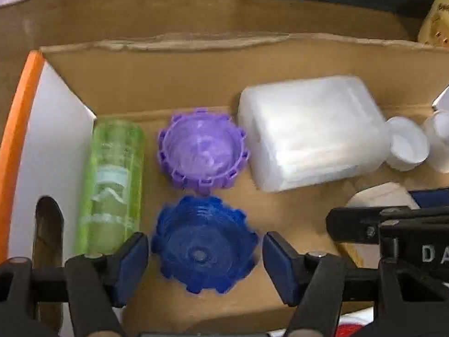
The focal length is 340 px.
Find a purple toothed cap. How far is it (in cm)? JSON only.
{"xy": [201, 150], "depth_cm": 19.9}
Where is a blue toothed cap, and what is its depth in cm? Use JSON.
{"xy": [206, 249], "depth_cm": 15.8}
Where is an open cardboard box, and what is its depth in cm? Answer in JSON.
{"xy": [162, 65], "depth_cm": 19.9}
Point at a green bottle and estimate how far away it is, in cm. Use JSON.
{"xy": [112, 180], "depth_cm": 17.5}
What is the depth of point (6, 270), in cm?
8.4
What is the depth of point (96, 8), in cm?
31.9
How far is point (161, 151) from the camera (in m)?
0.197
